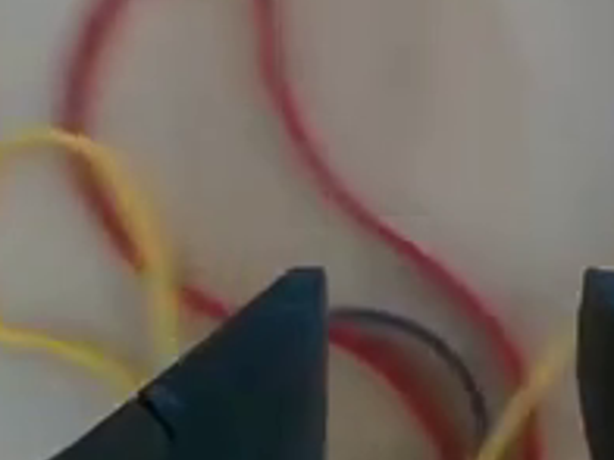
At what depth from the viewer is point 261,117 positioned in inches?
5.47

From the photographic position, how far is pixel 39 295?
0.486ft

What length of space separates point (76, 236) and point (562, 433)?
7.1cm

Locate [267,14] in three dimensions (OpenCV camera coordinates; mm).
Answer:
(-5, -30, 140)

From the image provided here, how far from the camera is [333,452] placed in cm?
13.3

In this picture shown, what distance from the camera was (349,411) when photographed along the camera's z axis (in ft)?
0.43

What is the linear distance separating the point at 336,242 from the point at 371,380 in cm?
1.8

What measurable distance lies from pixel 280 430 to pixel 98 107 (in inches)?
3.22

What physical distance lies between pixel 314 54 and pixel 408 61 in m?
0.01

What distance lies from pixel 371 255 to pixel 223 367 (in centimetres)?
5.4

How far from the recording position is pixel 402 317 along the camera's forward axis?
131 millimetres

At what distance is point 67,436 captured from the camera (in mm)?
145

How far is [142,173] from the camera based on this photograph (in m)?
0.14

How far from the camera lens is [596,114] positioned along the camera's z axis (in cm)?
12.5

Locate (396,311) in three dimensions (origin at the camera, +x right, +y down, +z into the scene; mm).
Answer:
(12, 10, 131)

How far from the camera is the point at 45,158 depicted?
0.15 m

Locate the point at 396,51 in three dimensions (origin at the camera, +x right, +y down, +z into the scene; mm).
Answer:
(12, -24, 133)
